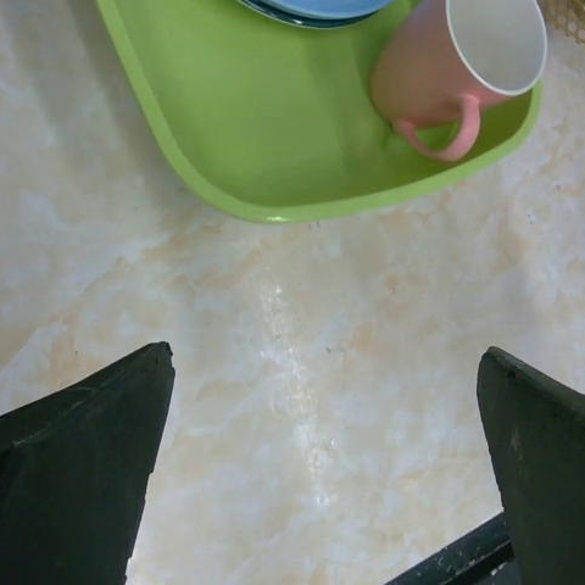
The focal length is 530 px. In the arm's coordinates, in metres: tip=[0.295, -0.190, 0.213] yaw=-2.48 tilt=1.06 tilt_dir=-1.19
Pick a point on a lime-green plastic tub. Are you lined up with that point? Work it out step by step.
Lime-green plastic tub: pixel (279, 145)
Spot straight below the gripper: (180, 358)
Offset right in the image ≈ 0.060 m
Offset up in the image ≈ 0.144 m
Image right, in the arm's axes = (cos(yaw), sin(yaw)) = (cos(-2.48), sin(-2.48)) = (-0.789, -0.614)
Image up, in the arm's axes = (-sin(yaw), cos(yaw)) = (0.614, -0.789)
Move = offset right × image right + offset up × image up = 0.060 × (-0.789, -0.614) + 0.144 × (0.614, -0.789) = (0.041, -0.150) m
New position = tip + move = (0.295, -0.190) + (0.041, -0.150) = (0.336, -0.340) m
Distance to move = √(0.041² + (-0.150)²) = 0.156 m
Lined up (within 0.02 m)? 0.156 ≥ 0.02, so no
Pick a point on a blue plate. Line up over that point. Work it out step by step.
Blue plate: pixel (308, 24)
Spot straight below the gripper: (180, 358)
Offset right in the image ≈ 0.069 m
Offset up in the image ≈ 0.220 m
Image right, in the arm's axes = (cos(yaw), sin(yaw)) = (cos(-2.48), sin(-2.48)) = (-0.789, -0.614)
Image up, in the arm's axes = (-sin(yaw), cos(yaw)) = (0.614, -0.789)
Move = offset right × image right + offset up × image up = 0.069 × (-0.789, -0.614) + 0.220 × (0.614, -0.789) = (0.081, -0.216) m
New position = tip + move = (0.295, -0.190) + (0.081, -0.216) = (0.376, -0.406) m
Distance to move = √(0.081² + (-0.216)²) = 0.231 m
Lined up to begin with (within 0.02 m)? 0.231 ≥ 0.02, so no
